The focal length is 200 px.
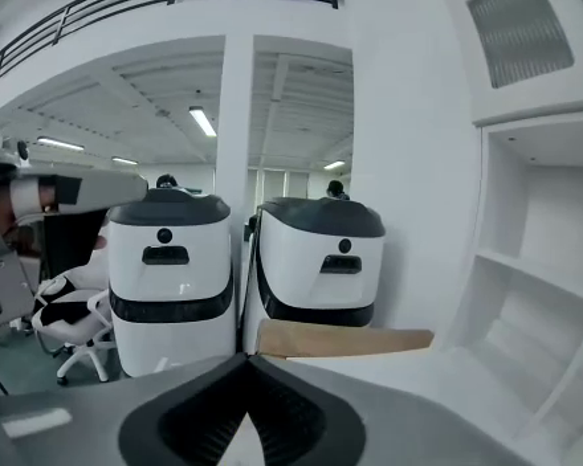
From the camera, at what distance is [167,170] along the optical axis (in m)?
5.069

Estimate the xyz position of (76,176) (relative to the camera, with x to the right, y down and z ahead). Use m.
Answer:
(-0.143, -0.045, 0.088)

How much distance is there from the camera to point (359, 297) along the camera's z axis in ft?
2.519

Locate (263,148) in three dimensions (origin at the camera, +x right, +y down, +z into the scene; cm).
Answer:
(-63.4, -204.1, 469.2)

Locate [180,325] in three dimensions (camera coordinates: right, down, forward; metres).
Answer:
(-0.418, 0.353, 0.638)

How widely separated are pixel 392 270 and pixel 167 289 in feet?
3.231

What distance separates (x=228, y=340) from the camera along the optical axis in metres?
0.782

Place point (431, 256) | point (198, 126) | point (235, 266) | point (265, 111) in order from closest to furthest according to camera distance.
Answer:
point (431, 256)
point (235, 266)
point (265, 111)
point (198, 126)

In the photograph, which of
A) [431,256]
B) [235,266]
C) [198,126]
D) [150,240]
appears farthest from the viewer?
[198,126]

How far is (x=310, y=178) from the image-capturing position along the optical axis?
6.401 meters

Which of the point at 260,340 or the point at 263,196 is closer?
the point at 260,340

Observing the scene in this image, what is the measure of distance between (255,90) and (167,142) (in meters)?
2.796

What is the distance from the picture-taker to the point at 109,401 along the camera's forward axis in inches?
1.38

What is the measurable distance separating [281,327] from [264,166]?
6.064 metres

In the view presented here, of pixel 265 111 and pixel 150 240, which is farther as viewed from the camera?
pixel 265 111

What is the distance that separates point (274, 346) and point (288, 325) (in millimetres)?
107

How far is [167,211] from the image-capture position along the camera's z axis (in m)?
0.582

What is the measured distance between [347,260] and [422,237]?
0.336 metres

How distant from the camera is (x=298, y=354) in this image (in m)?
0.457

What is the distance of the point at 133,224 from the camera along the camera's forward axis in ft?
1.749

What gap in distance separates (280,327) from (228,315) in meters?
0.330

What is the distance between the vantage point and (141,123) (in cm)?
273.0

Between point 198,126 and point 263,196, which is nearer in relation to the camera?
point 198,126
